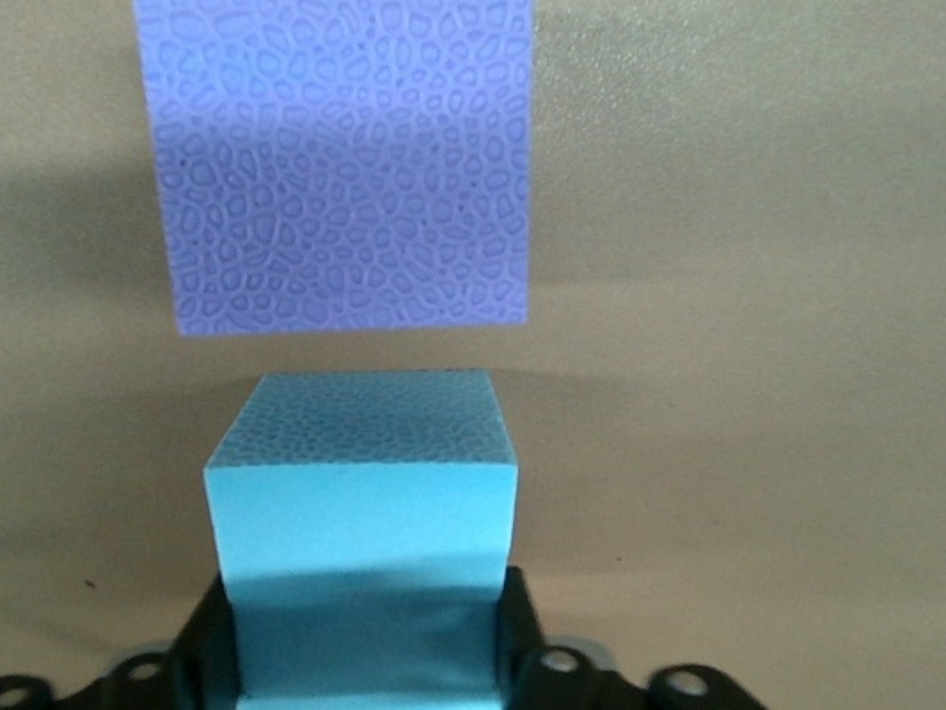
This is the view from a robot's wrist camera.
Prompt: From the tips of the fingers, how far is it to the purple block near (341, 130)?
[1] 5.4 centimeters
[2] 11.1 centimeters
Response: [2]

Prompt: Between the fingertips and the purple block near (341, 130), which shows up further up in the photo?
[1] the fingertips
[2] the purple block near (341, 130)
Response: [2]

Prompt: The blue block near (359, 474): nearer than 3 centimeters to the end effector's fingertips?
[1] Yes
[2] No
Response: [2]

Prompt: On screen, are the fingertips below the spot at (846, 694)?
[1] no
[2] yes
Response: [1]

